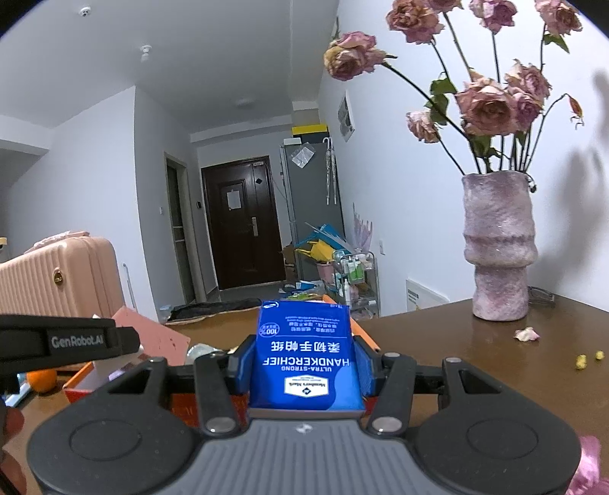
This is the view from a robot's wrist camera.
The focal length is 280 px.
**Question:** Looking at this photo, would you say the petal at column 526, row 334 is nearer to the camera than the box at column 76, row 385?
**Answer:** Nope.

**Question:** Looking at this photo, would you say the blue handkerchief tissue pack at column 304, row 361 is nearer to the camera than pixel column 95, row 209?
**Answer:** Yep.

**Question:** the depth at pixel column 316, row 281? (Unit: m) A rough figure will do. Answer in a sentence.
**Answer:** The distance between the lens and pixel column 316, row 281 is 2.89 metres.

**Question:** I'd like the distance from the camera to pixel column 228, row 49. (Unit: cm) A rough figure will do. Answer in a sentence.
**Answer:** Pixel column 228, row 49 appears at a camera distance of 200 centimetres.

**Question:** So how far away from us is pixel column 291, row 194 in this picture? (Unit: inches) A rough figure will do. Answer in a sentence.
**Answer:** The z-distance from the camera to pixel column 291, row 194 is 114 inches.

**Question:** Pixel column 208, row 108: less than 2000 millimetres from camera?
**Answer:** Nope.

